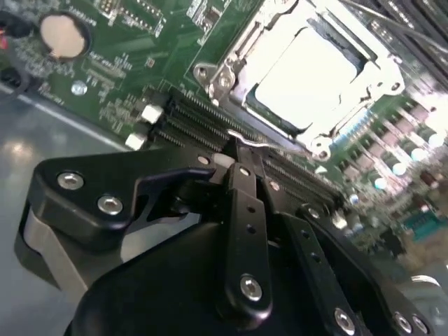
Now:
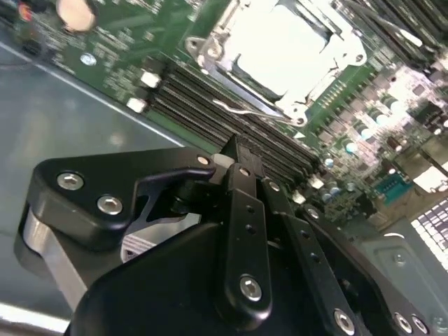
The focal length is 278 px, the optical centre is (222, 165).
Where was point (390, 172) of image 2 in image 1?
[421, 208]
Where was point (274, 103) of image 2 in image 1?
[294, 138]
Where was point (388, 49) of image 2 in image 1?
[430, 76]
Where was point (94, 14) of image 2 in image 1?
[84, 38]
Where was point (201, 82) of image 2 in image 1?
[212, 114]
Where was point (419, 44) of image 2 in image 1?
out of view
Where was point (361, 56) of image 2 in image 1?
[398, 84]
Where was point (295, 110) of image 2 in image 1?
[319, 144]
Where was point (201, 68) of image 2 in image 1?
[212, 99]
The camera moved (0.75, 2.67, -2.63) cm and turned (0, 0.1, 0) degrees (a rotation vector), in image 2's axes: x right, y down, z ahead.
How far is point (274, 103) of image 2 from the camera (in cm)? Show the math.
Match in image 1: (294, 138)
Lens distortion: small
With the camera's turn undone = (294, 138) rotated by (0, -0.1, 0) degrees = (293, 138)
Parallax in y = 138 − 103 = 35 px
Pixels from centre = 138 − 165 = -27 px
Depth = (focal length × move down − pixels from centre × move ahead) / parallax = (278 × 2.67 − (-27) × (-2.63)) / 35 = (742.26 − 71.01) / 35 = 671.25 / 35 = 19.2 cm
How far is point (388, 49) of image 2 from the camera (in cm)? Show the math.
Match in image 1: (430, 76)
Lens distortion: small
With the camera's turn undone = (430, 76) rotated by (0, -0.1, 0) degrees = (429, 76)
Parallax in x = 429 − 388 = 41 px
Pixels from centre = 429 − 222 = 207 px
Depth = (focal length × move right − pixels from centre × move ahead) / parallax = (278 × 0.75 − 207 × (-2.63)) / 41 = (208.5 − (-544.41)) / 41 = 752.91 / 41 = 18.4 cm
